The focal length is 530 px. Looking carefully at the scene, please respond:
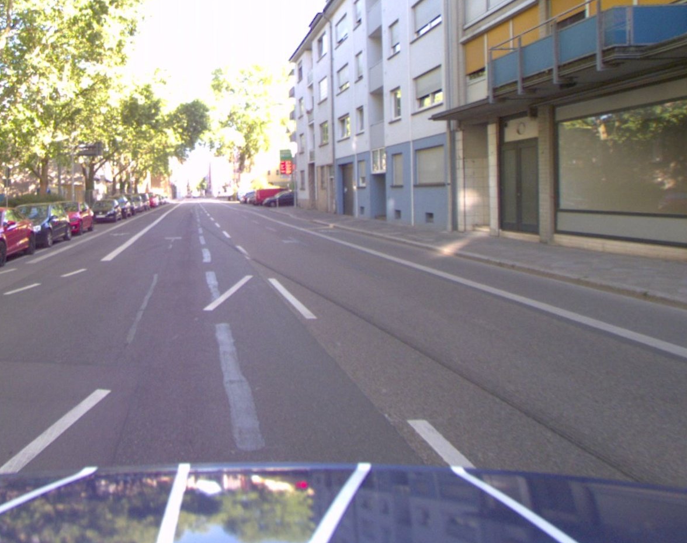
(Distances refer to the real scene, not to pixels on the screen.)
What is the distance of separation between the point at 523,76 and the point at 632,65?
2.54 meters

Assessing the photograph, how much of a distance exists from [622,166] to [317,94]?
25.1 metres

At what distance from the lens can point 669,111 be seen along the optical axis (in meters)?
12.3

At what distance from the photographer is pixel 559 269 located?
12.1m

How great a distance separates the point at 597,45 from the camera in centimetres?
1073

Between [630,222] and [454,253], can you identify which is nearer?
[630,222]

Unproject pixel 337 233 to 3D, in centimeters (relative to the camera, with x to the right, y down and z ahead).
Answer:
(-46, -154, 2193)

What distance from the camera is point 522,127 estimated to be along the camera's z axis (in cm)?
1583

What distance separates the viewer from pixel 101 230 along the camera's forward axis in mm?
23744

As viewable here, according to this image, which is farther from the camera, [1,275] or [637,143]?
[637,143]

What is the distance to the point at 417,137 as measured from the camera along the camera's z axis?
847 inches

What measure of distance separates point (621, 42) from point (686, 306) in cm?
458

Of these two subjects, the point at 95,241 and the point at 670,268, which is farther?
the point at 95,241

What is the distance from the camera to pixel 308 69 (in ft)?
129

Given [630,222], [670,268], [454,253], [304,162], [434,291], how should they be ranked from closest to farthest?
[434,291], [670,268], [630,222], [454,253], [304,162]

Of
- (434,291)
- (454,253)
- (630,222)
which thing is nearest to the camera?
(434,291)

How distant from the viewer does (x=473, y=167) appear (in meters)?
18.5

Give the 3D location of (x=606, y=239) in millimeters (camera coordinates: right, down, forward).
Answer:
(5214, -822, 13438)

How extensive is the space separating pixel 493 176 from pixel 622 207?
3086 mm

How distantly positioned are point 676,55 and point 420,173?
1238 centimetres

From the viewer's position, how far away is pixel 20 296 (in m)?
8.12

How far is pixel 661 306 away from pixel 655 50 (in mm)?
4509

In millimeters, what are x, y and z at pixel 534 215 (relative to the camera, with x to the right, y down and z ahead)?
(4557, -1567, 15679)
